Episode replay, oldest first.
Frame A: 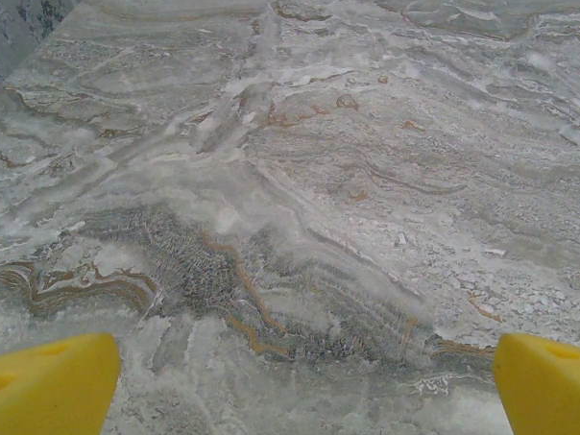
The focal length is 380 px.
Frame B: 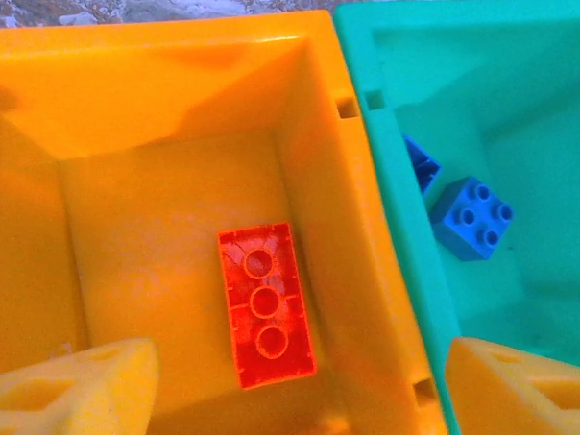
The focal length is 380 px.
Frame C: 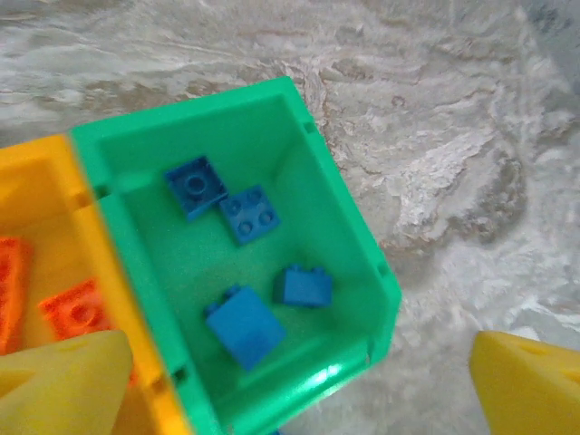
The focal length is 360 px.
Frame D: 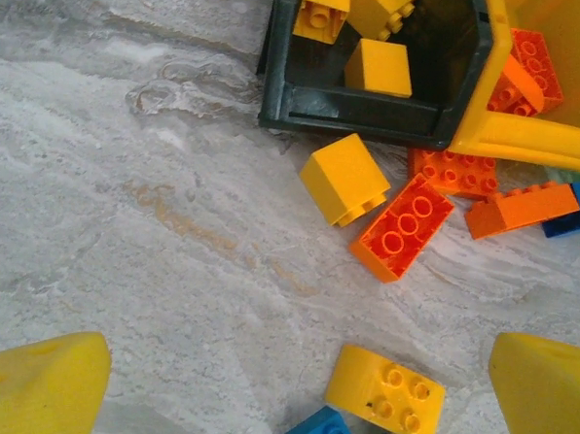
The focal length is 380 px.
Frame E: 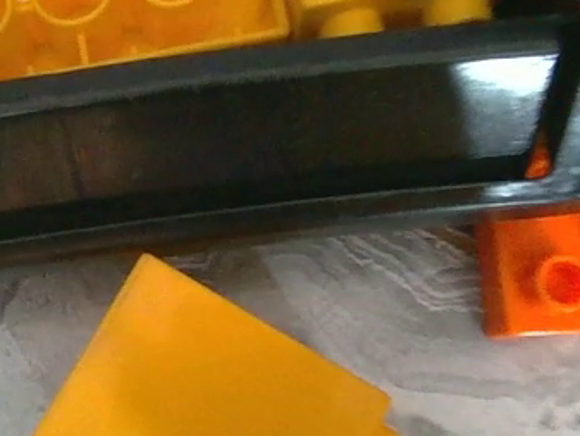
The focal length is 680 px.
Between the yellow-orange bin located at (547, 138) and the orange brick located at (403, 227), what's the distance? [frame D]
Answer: Roughly 118 millimeters.
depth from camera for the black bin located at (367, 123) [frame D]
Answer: It's roughly 224 millimeters from the lens.
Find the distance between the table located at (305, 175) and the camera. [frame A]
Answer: 198 millimeters or so.
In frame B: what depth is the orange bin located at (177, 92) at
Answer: It's about 132 millimeters away.
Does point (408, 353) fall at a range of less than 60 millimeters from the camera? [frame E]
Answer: nope
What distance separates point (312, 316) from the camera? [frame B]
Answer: I'd say 177 millimeters.
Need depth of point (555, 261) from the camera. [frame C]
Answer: I'd estimate 331 millimeters.
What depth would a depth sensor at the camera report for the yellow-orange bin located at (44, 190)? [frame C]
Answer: Its depth is about 183 millimeters.
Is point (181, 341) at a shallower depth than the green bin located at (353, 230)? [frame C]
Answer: yep
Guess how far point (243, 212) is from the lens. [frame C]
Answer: About 236 millimeters from the camera.
